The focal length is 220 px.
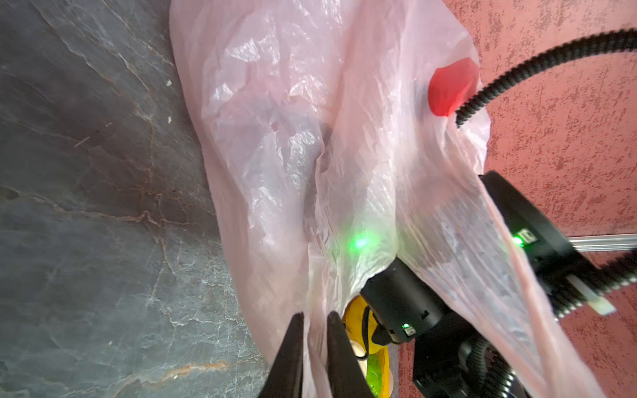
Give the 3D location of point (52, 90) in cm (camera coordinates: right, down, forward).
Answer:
(-14.6, -5.6, 12.4)

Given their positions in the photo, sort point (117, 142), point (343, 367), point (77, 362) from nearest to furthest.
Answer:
point (343, 367), point (77, 362), point (117, 142)

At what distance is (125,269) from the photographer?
0.466ft

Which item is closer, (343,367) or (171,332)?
(343,367)

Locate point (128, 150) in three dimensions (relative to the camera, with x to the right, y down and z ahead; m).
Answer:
(-0.127, -0.030, 0.151)

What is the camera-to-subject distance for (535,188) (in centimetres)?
63.0

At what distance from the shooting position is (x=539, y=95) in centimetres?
46.7

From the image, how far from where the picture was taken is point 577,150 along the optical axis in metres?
0.529

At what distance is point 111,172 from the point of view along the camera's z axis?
0.142 metres

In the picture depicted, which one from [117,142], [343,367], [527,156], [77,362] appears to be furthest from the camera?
[527,156]

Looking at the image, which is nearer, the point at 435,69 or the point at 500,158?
the point at 435,69

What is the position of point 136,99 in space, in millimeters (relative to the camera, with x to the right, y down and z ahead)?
(-128, -65, 160)

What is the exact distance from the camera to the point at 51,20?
12.7cm

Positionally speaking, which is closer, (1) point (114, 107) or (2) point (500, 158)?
(1) point (114, 107)

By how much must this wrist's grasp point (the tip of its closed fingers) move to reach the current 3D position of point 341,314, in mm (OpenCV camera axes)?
(13, 1, 13)

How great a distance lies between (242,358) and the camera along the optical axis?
0.683 feet

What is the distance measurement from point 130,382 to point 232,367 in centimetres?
8.2

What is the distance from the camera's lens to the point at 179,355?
0.533 ft

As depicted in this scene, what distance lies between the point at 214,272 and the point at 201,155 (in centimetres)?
9.7

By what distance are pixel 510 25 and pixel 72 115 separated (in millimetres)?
614

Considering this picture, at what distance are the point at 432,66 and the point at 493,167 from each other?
0.612 metres

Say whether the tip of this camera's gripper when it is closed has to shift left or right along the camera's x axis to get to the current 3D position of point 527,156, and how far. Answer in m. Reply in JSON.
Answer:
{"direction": "right", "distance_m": 0.539}

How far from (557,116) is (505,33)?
0.226 meters

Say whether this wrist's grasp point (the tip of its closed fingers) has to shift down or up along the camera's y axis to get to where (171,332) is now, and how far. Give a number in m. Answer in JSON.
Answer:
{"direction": "down", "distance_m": 0.039}

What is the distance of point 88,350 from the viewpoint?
12.3 cm

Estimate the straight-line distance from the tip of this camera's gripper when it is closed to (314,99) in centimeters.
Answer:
13.0
